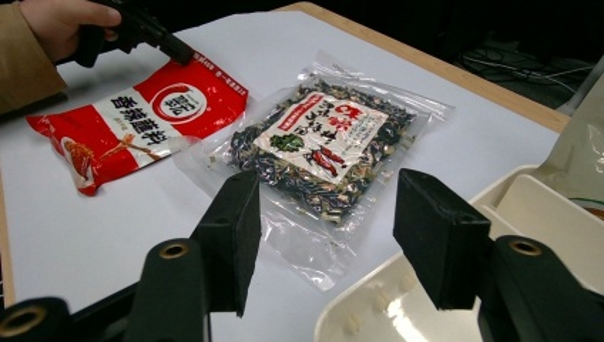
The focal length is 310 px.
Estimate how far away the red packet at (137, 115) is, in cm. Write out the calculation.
True size ≈ 21.1 cm
Edges: (62, 154), (224, 71)
Size in pixels = √((224 − 62)² + (154 − 71)²) = 182 px
Distance = focal length × true size / size in pixels = 310 × 21.1 / 182 = 35.9 cm
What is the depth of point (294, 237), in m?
0.254
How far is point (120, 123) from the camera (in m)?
0.356
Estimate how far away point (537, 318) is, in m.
0.049
